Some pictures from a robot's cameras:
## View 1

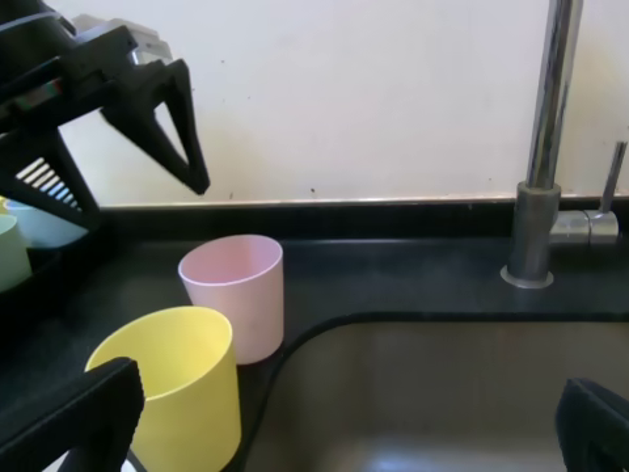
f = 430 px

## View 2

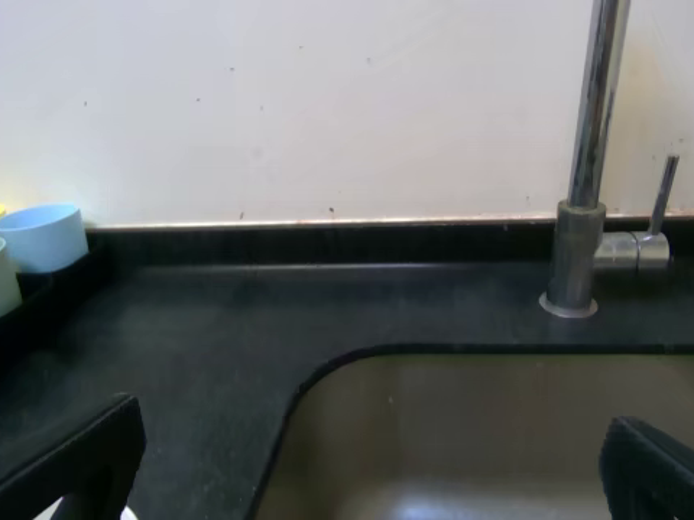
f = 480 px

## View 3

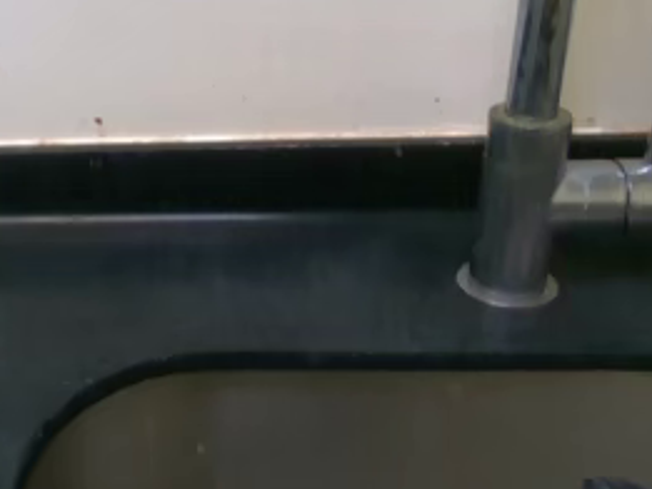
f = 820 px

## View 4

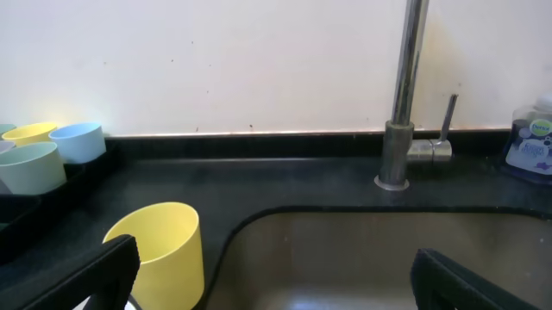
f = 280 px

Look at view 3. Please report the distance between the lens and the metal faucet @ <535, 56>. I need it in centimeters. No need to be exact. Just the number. 41
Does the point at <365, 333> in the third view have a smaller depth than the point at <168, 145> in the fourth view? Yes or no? yes
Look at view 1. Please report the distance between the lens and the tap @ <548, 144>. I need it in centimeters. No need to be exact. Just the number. 37
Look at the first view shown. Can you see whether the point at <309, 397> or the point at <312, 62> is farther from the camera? point at <312, 62>
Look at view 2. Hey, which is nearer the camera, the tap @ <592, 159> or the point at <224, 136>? tap @ <592, 159>
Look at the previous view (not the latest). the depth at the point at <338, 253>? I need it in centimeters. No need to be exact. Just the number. 48
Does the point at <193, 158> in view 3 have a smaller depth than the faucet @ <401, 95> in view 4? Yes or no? no
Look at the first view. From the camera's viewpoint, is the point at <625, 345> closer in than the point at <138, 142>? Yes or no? no
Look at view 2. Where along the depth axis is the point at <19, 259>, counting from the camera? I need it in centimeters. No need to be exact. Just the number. 47
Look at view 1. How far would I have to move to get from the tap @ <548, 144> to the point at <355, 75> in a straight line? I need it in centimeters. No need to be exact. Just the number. 22
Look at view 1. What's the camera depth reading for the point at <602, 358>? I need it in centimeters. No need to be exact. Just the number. 36
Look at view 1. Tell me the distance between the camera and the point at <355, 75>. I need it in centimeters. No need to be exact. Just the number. 47
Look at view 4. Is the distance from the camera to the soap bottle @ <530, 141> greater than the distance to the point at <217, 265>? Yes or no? yes
